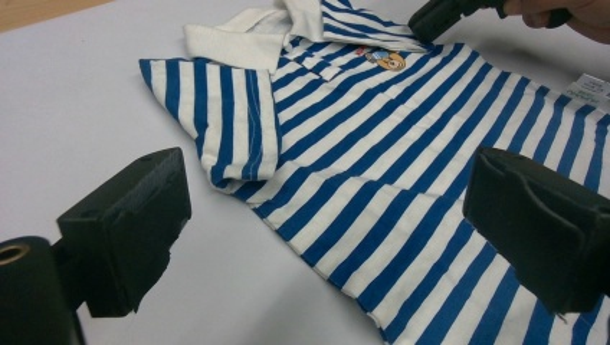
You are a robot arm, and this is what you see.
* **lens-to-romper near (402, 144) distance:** 9.0 inches
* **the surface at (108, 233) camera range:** 2.4 inches
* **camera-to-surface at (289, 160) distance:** 8.0 inches
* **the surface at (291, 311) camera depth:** 5.9 inches
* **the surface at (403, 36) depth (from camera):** 12.8 inches
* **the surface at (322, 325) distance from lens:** 5.8 inches
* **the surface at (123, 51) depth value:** 9.8 inches
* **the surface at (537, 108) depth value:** 11.1 inches
